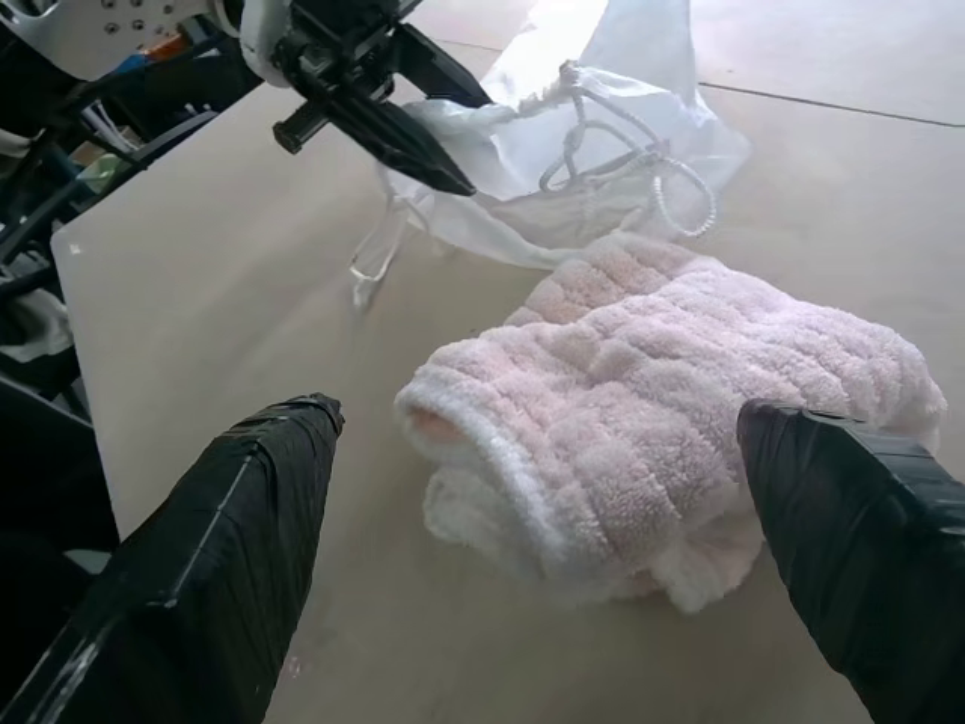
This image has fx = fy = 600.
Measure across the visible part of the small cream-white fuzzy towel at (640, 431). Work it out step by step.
Real span: about 10.7 cm
Opposite edges: (474, 545), (821, 308)
Apparent span = sqrt((821 - 474)^2 + (545 - 308)^2) = 420 px
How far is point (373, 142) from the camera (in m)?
0.239
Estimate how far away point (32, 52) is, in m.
0.242
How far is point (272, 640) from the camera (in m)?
0.071
